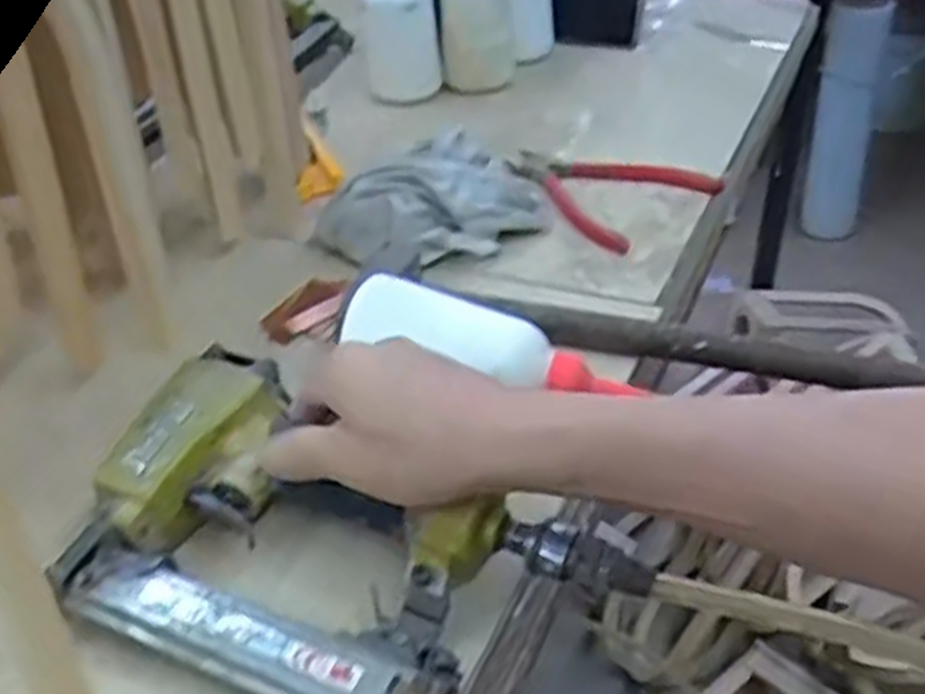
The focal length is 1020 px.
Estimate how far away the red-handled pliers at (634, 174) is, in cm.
71.5
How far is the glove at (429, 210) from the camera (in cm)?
67.0
